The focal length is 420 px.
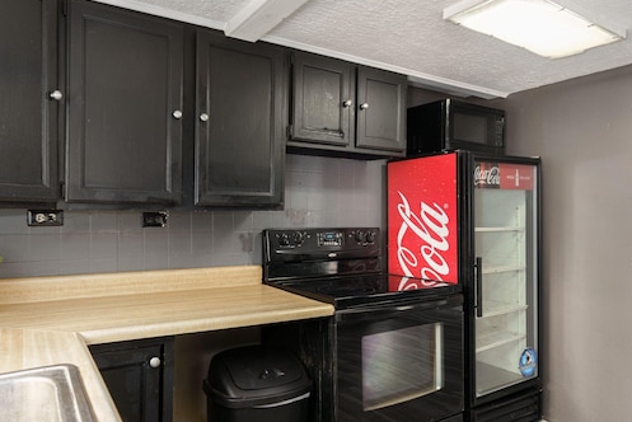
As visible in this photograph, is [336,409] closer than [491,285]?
Yes

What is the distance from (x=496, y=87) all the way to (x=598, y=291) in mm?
1432

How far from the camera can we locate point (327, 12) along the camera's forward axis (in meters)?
1.83

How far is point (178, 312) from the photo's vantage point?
162 centimetres

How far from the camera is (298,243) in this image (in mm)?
2414

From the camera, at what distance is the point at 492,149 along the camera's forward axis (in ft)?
9.65

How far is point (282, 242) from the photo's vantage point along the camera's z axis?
2356 mm

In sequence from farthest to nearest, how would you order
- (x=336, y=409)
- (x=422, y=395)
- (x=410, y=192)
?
(x=410, y=192) → (x=422, y=395) → (x=336, y=409)

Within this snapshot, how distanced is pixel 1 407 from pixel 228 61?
1.57 m

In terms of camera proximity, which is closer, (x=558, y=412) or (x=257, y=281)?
(x=257, y=281)

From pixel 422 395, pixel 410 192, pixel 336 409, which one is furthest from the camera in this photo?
pixel 410 192

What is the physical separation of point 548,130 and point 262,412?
8.27 ft

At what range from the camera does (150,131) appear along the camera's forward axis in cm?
172

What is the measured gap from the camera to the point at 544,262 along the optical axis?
2.91 metres

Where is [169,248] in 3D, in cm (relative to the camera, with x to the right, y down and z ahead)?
(-74, 19, 208)

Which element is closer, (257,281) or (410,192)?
(257,281)

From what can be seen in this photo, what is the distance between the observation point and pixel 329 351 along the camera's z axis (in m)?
1.83

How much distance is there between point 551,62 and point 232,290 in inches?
86.0

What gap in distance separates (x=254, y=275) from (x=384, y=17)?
4.68 ft

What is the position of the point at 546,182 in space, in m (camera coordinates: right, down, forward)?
(1.51, -0.19, 2.91)

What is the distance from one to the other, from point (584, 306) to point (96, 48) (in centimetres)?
300

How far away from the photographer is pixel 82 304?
1.69 metres

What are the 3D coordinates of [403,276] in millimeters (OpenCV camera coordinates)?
(544, 412, 2688)
